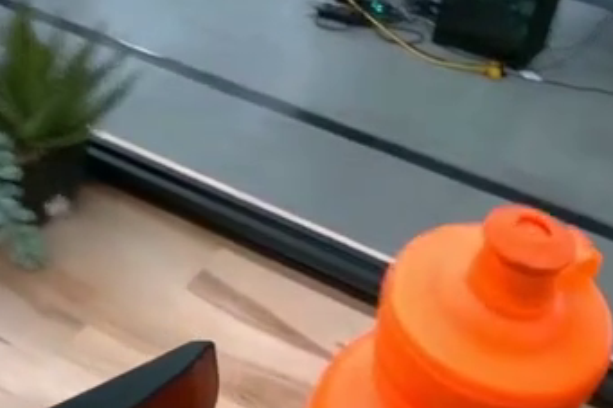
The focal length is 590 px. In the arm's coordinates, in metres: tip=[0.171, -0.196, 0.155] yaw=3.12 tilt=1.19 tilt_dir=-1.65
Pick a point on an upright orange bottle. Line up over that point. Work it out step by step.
Upright orange bottle: pixel (459, 403)
Where the gripper would land: (433, 368)
Gap right in the picture ≈ 0.005 m
Gap up in the picture ≈ -0.006 m
Picture right, in the arm's axes = (cos(yaw), sin(yaw)) = (cos(3.12), sin(3.12)) = (-1.000, 0.022)
Picture up, in the arm's axes = (-sin(yaw), cos(yaw)) = (-0.022, -1.000)
Move = gap right · picture right + gap up · picture up = 0.005 · (-1.000, 0.022) + (-0.006) · (-0.022, -1.000) = (-0.005, 0.006) m
Goal = tip + move = (0.171, -0.196) + (-0.005, 0.006) = (0.166, -0.190) m
Distance to move = √((-0.005)² + 0.006²) = 0.008 m
Lined up before moving (within 0.02 m)? 0.008 < 0.02, so yes
